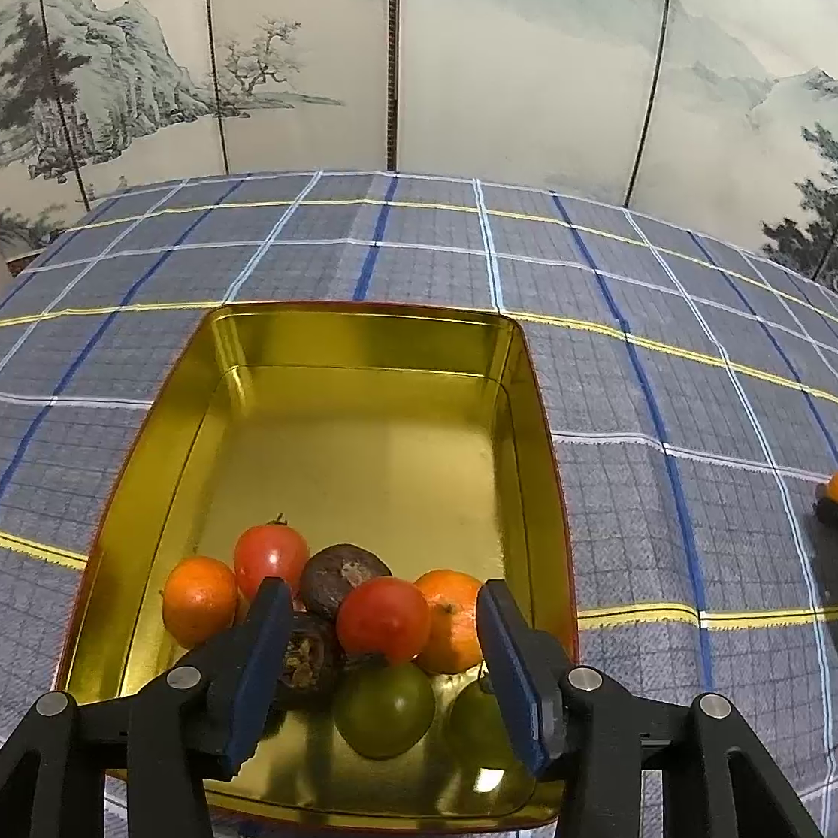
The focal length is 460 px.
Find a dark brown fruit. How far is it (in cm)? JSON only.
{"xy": [340, 568], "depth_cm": 16.9}
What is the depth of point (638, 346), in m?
0.302
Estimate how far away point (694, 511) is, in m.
0.216
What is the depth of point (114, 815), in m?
0.125
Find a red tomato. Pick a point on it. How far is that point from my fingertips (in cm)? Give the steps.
Where the fingertips would meet: at (380, 588), depth ≈ 13.1 cm
Red tomato: at (385, 612), depth ≈ 13.6 cm
Ahead = object depth - fingertip depth = 13.6 - 13.1 = 0.5 cm
Right of the fingertips ≈ 0.2 cm
Down from the fingertips ≈ 0.9 cm
Distance = √(ahead² + right² + down²) = √(0.5² + 0.2² + 0.9²) = 1.0 cm
